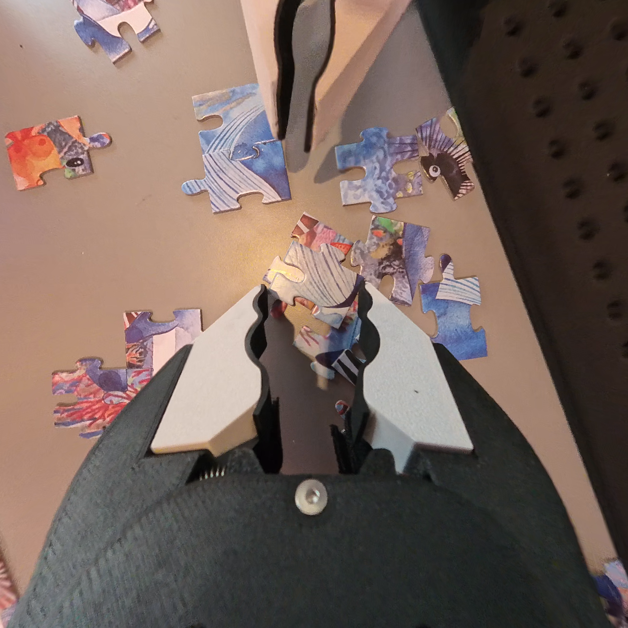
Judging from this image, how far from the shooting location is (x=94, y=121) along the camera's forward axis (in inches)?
6.18

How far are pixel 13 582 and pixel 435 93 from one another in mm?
391

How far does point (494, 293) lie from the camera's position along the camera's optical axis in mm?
153

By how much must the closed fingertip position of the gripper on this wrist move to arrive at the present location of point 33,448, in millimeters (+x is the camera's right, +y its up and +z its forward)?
(-173, -99, 11)

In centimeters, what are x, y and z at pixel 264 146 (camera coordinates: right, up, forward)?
(-2.9, 9.8, 15.4)

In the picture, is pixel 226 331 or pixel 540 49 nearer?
pixel 226 331

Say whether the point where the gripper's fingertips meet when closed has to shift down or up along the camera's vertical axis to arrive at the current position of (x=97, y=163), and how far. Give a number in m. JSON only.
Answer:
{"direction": "up", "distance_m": 0.074}

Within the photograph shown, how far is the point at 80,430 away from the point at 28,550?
0.08 meters

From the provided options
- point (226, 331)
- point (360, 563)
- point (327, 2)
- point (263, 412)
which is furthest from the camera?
point (327, 2)

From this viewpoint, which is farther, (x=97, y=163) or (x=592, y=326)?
(x=97, y=163)

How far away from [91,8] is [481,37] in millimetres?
218

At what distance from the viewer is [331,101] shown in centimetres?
10.8

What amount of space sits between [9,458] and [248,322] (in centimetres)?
19.4

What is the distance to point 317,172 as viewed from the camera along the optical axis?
0.505 ft

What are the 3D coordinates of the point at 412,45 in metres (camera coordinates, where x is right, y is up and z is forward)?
(0.056, 0.153, 0.150)

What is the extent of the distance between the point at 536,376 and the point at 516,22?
18.5 centimetres

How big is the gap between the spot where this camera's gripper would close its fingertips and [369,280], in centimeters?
3.3

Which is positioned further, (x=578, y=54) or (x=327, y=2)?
(x=327, y=2)

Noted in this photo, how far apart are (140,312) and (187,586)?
0.499 ft

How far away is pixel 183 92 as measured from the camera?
0.507 ft

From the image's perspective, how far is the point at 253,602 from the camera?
0.125 feet

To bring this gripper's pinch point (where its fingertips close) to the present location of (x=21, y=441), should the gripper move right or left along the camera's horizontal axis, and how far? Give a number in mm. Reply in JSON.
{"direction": "left", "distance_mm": 181}

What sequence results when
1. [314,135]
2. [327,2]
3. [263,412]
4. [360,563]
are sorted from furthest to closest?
1. [327,2]
2. [314,135]
3. [263,412]
4. [360,563]

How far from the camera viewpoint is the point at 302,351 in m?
0.16

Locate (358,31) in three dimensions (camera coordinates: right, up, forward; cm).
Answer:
(1.5, 9.6, 9.0)

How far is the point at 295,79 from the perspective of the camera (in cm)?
15.3

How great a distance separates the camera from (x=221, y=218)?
156 millimetres
